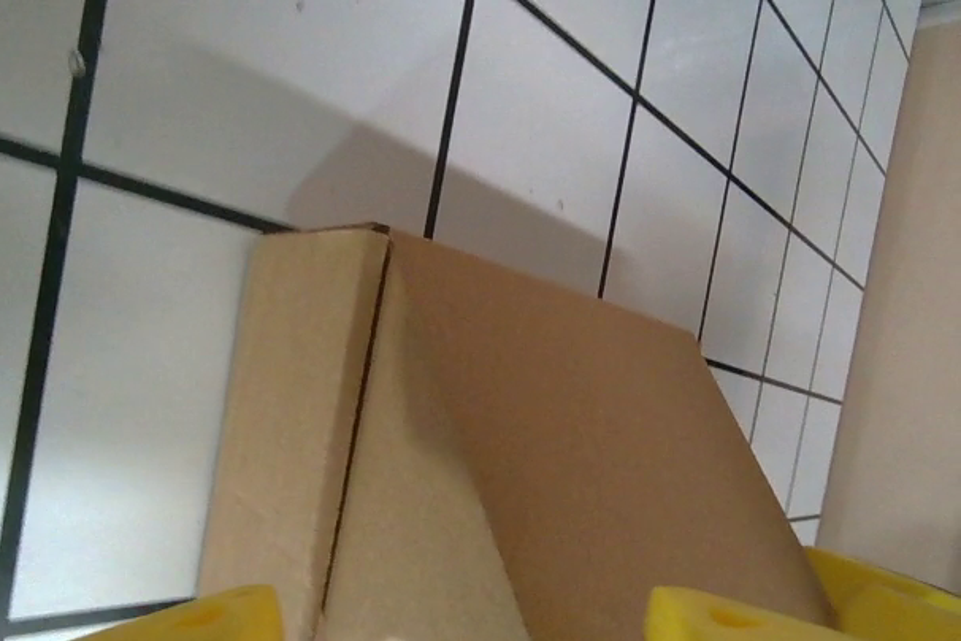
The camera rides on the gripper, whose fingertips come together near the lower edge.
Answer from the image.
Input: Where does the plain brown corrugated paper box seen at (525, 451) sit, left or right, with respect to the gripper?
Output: Right
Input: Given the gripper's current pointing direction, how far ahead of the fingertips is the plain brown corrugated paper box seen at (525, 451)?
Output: About 0.041 metres
